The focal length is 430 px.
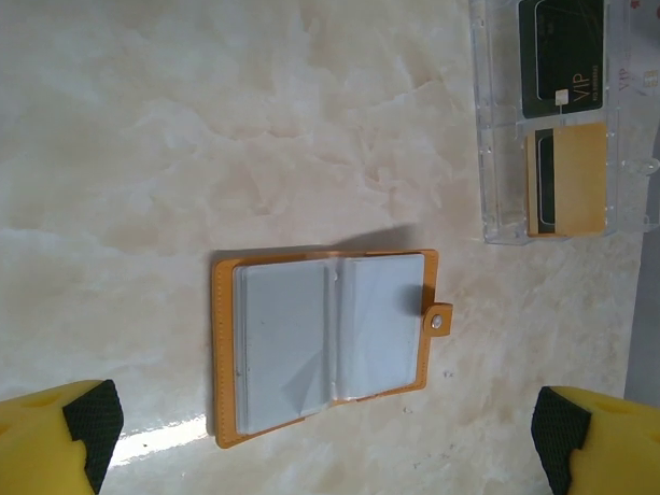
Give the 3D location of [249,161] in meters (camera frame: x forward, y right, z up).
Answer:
(0.229, -0.044, 0.046)

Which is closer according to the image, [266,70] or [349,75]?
[266,70]

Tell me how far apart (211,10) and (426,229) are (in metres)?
0.204

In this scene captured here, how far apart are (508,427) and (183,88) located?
1.416ft

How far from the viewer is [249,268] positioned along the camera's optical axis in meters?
0.226

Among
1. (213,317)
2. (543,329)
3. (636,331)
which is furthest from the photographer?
(636,331)

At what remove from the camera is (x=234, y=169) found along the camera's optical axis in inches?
8.83

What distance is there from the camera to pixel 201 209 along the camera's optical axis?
0.709 feet

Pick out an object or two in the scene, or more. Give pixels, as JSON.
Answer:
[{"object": "clear tray", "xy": [499, 150]}]

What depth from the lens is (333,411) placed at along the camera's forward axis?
0.285 meters

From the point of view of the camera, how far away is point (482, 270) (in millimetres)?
374

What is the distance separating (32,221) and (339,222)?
0.535 feet

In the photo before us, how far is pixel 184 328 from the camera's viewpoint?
21.7 cm

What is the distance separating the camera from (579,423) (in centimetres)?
7.9

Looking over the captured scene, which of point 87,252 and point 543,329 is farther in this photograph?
point 543,329

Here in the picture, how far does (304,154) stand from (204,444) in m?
0.173

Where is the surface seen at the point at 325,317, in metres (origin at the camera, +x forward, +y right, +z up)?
(0.258, -0.003, -0.043)

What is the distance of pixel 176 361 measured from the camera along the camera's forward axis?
215 millimetres
